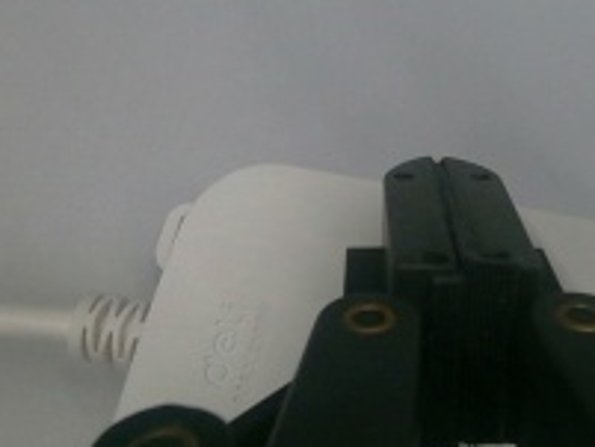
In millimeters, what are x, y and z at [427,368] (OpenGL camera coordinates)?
(15, -16, -73)

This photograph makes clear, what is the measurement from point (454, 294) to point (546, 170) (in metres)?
0.089

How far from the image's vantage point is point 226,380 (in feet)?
0.349

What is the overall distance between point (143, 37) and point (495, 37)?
92 millimetres

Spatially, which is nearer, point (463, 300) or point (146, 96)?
point (463, 300)

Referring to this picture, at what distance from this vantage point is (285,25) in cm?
16.8

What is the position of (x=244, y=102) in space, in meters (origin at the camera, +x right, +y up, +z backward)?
(-0.013, 0.030, -0.161)

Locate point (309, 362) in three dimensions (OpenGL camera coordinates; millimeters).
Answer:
(1, -13, -63)

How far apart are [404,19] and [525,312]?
0.379 feet

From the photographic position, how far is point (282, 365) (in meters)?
0.106

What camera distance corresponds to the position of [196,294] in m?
0.112

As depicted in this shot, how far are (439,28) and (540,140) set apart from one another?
0.133 feet

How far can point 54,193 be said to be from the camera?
15.7cm

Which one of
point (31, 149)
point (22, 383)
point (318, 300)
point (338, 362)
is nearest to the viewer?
point (338, 362)

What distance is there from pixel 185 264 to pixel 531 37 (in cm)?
10.8

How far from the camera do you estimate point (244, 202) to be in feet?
0.384

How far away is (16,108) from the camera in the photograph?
0.166 m

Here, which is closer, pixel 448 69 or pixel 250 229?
pixel 250 229

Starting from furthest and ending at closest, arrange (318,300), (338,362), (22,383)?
(22,383) → (318,300) → (338,362)

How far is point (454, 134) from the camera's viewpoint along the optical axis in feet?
0.501

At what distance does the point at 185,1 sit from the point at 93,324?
9.4 centimetres

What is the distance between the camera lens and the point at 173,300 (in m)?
0.112

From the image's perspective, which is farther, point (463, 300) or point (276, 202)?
point (276, 202)
